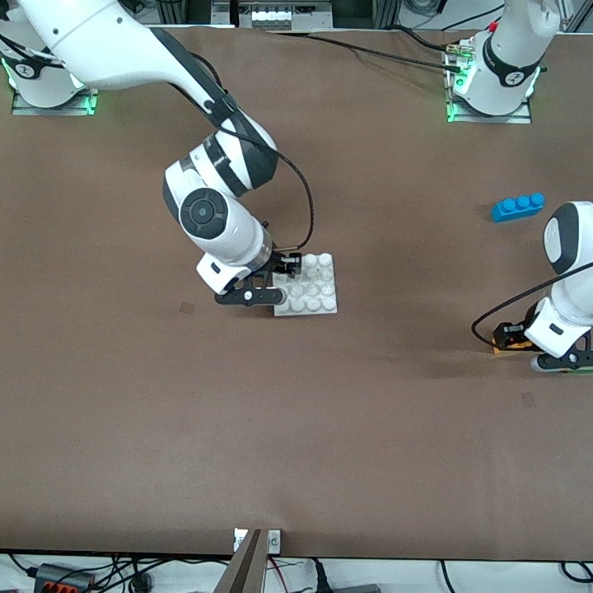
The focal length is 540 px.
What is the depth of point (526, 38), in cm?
105.8
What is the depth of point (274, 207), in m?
1.186
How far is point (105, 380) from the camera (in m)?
1.062
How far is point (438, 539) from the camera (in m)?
0.968
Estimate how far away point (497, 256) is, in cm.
114.5
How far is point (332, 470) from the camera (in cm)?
100.9
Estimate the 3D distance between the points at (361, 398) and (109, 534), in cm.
53.1
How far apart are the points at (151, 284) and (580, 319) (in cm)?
78.4
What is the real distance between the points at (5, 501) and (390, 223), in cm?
94.1
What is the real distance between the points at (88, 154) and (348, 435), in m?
0.843
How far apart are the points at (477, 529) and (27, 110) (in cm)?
131.5
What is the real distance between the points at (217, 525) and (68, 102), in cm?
101.0
